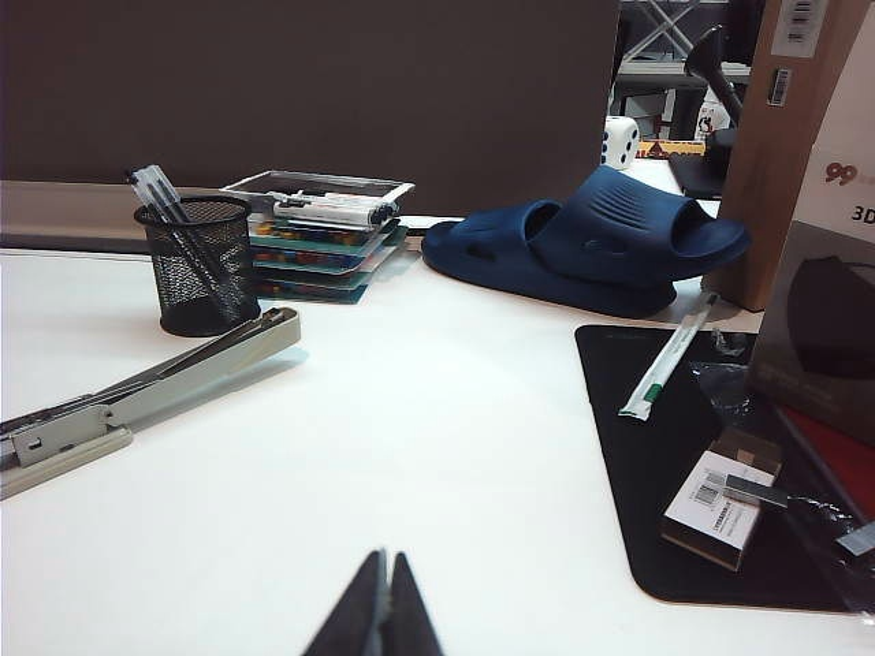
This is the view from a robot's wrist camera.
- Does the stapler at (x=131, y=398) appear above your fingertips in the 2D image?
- Yes.
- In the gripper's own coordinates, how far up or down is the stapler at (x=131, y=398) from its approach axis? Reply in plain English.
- For the arm to point straight at the stapler at (x=131, y=398), its up/down shift in the gripper frame is 16.2 centimetres down.
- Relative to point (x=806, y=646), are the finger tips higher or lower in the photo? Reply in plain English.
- The finger tips are higher in the photo.
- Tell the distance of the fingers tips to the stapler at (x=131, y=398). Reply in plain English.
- Measured from the fingertips, the stapler at (x=131, y=398) is 35.1 centimetres away.
